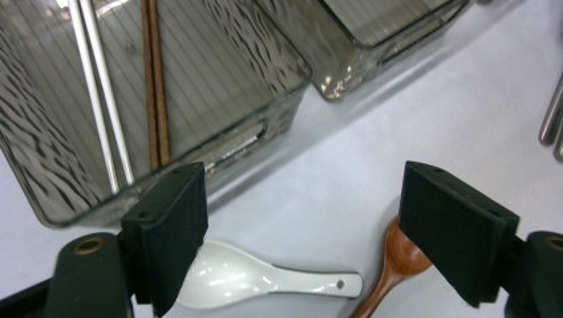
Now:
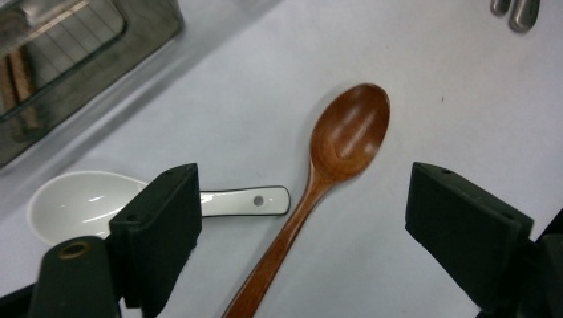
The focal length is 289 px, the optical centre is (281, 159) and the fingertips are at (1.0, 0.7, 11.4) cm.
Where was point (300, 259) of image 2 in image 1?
out of view
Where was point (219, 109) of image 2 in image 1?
[311, 197]
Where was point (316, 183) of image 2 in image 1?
[387, 273]
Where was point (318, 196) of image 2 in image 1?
[388, 286]
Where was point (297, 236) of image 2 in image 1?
out of view
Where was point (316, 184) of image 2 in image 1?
[387, 275]
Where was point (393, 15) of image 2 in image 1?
[458, 134]
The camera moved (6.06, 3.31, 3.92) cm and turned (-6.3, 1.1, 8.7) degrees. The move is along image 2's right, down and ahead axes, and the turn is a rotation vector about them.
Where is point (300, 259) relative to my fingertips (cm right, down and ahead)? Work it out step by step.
In image 1: out of view, so can't triangulate
Estimated depth ~ 17.1 cm
Right of the camera = (x - centre x) * depth / focal length = (300 - 281) * 17.1 / 289 = 1.1 cm
Down from the camera = (y - centre y) * depth / focal length = (259 - 159) * 17.1 / 289 = 5.9 cm
Offset = (right, down, depth) - fingertips = (1.1, 5.9, 17.1) - (1.0, 0.7, 11.4) = (0.1, 5.2, 5.7) cm
Between the fingers? no
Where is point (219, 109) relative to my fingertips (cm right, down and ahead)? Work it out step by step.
In image 1: (311, 197)
Lens distortion: small
Without the rotation = (311, 197) rotated by (6.3, -1.1, -8.7) degrees = (308, 161)
Disparity in x = 308 - 219 = 89 px
Pixels from centre = 308 - 281 = 27 px
Depth = (focal length * move right - pixels from centre * move ahead) / disparity = (289 * 6.06 - 27 * 3.92) / 89 = (1751.34 - 105.84) / 89 = 1645.5 / 89 = 18.5 cm
Right of the camera = (x - centre x) * depth / focal length = (219 - 281) * 18.5 / 289 = -4.0 cm
Down from the camera = (y - centre y) * depth / focal length = (109 - 159) * 18.5 / 289 = -3.2 cm
Offset = (right, down, depth) - fingertips = (-4.0, -3.2, 18.5) - (1.0, 0.7, 11.4) = (-5.0, -3.9, 7.1) cm
Between the fingers? no
